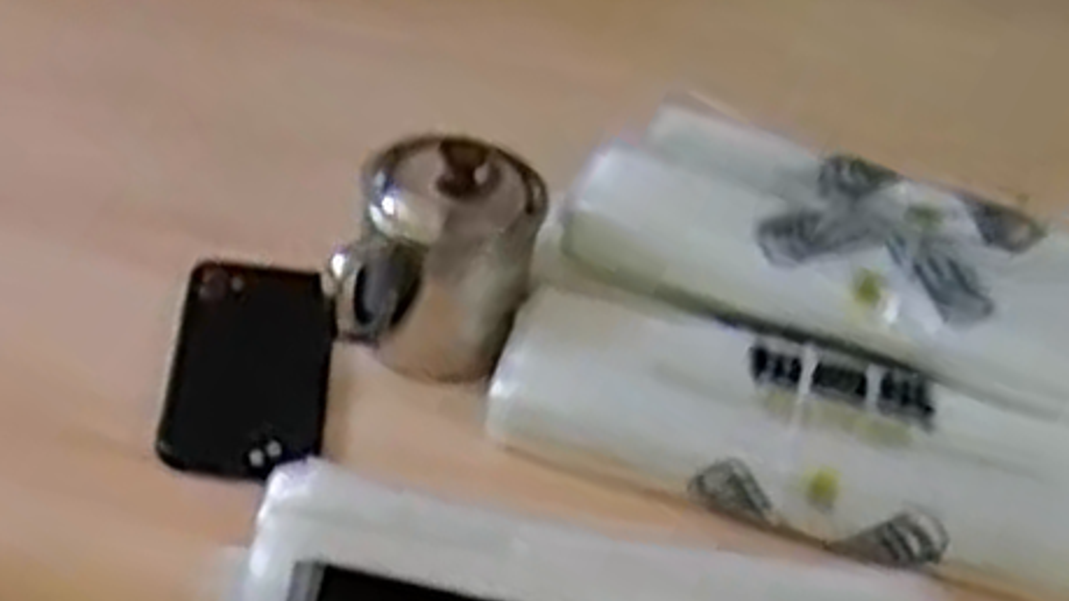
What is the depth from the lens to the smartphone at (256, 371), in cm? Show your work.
Opposite edges: (260, 264), (234, 480)
Real span across the line of sight ~ 10.7 cm
Span in the image = sqrt((260 - 234)**2 + (480 - 264)**2) = 218 px
Focal length ~ 1740 px
Distance = focal length * real span / span in the image = 1740 * 10.7 / 218 = 85.4 cm
